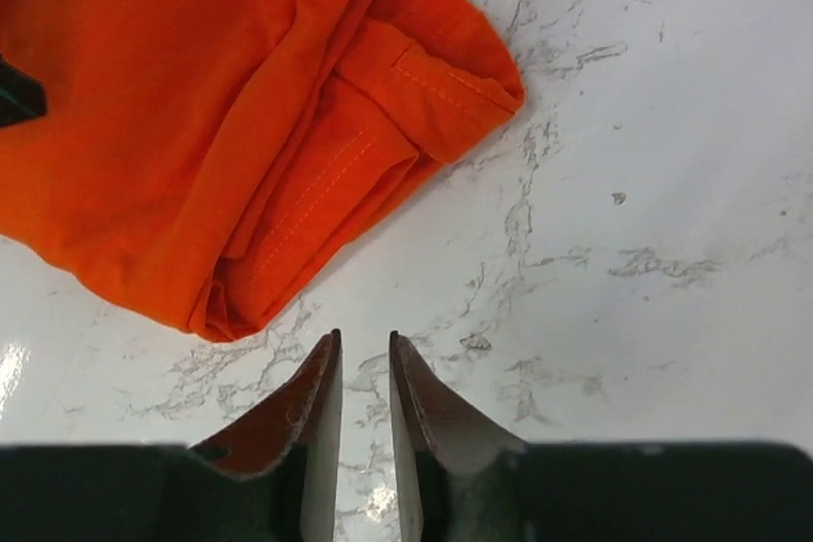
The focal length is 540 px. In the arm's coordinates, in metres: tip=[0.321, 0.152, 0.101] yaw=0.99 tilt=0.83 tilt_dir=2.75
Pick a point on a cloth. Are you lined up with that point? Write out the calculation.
Cloth: pixel (256, 96)
Going straight down, the gripper lands at: (407, 309)
Offset right in the image ≈ -0.051 m
Offset up in the image ≈ 0.085 m
Image right, in the arm's axes = (cos(yaw), sin(yaw)) = (cos(0.99), sin(0.99)) = (0.549, 0.836)
Image up, in the arm's axes = (-sin(yaw), cos(yaw)) = (-0.836, 0.549)
Move = offset right × image right + offset up × image up = -0.051 × (0.549, 0.836) + 0.085 × (-0.836, 0.549) = (-0.099, 0.004) m
Goal = tip + move = (0.321, 0.152) + (-0.099, 0.004) = (0.222, 0.156) m
Length of the move = √((-0.099)² + 0.004²) = 0.099 m
Lined up (within 0.02 m)? 0.099 ≥ 0.02, so no
